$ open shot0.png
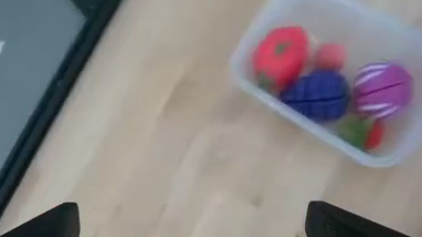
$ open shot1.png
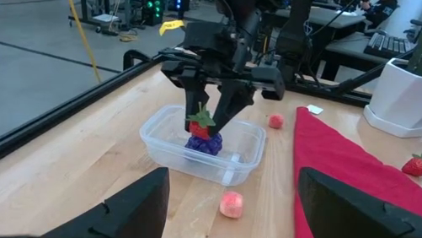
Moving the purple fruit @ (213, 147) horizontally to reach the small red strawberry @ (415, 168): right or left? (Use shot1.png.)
Right

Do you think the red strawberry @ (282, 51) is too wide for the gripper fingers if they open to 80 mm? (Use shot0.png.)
Nope

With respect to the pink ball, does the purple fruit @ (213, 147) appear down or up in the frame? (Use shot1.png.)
Up

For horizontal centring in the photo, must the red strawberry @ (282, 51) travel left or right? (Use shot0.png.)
Left

